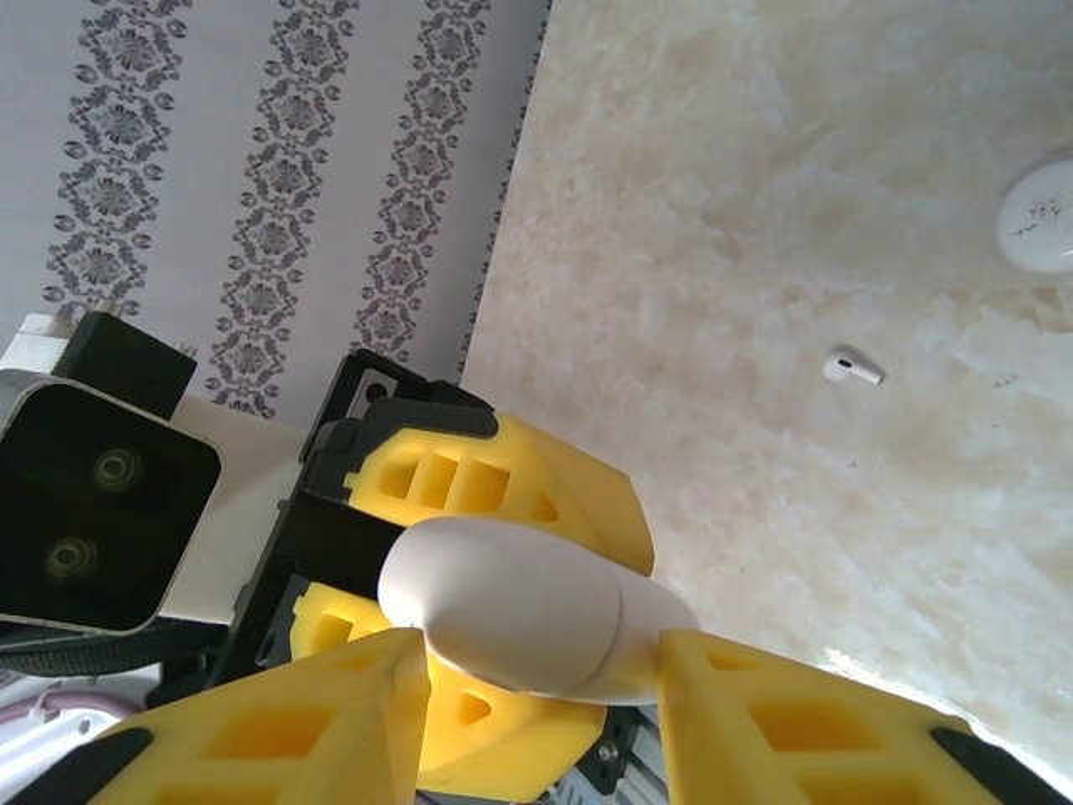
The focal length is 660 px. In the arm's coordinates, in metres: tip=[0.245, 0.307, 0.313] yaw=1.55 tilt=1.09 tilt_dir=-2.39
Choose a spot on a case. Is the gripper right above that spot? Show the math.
Case: at (520, 607)
Going straight down, the gripper lands at: (541, 658)
Offset right in the picture ≈ 0.004 m
Offset up in the picture ≈ 0.008 m
Picture right, in the arm's axes = (cos(yaw), sin(yaw)) = (cos(1.55), sin(1.55)) = (0.021, 1.000)
Picture up, in the arm's axes = (-sin(yaw), cos(yaw)) = (-1.000, 0.021)
Move = offset right · picture right + offset up · picture up = 0.004 · (0.021, 1.000) + 0.008 · (-1.000, 0.021) = (-0.008, 0.004) m
Goal = tip + move = (0.245, 0.307) + (-0.008, 0.004) = (0.237, 0.311) m
Length of the move = √((-0.008)² + 0.004²) = 0.009 m
Lined up (within 0.02 m)? 0.009 < 0.02, so yes
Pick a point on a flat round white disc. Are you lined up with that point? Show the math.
Flat round white disc: at (1040, 215)
Going straight down, the gripper lands at: (541, 658)
Offset right in the picture ≈ 0.004 m
Offset up in the picture ≈ 0.164 m
Picture right, in the arm's axes = (cos(yaw), sin(yaw)) = (cos(1.55), sin(1.55)) = (0.021, 1.000)
Picture up, in the arm's axes = (-sin(yaw), cos(yaw)) = (-1.000, 0.021)
Move = offset right · picture right + offset up · picture up = 0.004 · (0.021, 1.000) + 0.164 · (-1.000, 0.021) = (-0.164, 0.007) m
Goal = tip + move = (0.245, 0.307) + (-0.164, 0.007) = (0.081, 0.314) m
Length of the move = √((-0.164)² + 0.007²) = 0.164 m
Lined up (within 0.02 m)? 0.164 ≥ 0.02, so no
